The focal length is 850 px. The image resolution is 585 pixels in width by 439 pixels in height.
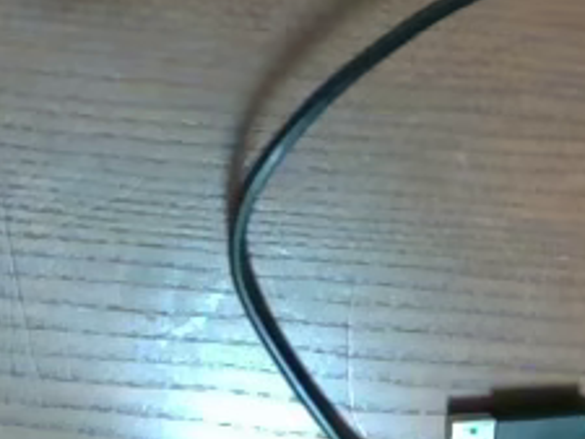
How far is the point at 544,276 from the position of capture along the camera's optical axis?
0.23m

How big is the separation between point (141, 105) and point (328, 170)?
0.05 meters

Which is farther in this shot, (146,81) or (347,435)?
(347,435)

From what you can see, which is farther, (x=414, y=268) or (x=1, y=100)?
(x=414, y=268)

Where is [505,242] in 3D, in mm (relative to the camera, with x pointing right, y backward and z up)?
(57, -227, -6)

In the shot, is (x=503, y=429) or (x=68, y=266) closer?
(x=68, y=266)

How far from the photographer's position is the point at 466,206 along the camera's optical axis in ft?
0.73

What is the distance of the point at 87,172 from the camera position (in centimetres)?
20.9

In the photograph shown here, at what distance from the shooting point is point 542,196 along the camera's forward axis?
0.22 meters

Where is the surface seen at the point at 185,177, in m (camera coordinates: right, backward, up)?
(-0.027, -0.212, 0.011)

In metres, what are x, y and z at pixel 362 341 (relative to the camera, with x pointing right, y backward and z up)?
(0.019, -0.232, -0.033)

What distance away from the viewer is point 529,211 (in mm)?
225

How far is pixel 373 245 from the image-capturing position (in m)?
0.22

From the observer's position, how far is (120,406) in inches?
9.08

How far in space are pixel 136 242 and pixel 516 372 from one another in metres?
0.11

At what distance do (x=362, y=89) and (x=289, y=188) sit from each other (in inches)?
1.22

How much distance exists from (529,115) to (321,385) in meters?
0.09

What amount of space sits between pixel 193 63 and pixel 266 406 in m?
0.10

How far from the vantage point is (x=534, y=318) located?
236 mm

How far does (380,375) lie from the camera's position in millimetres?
236
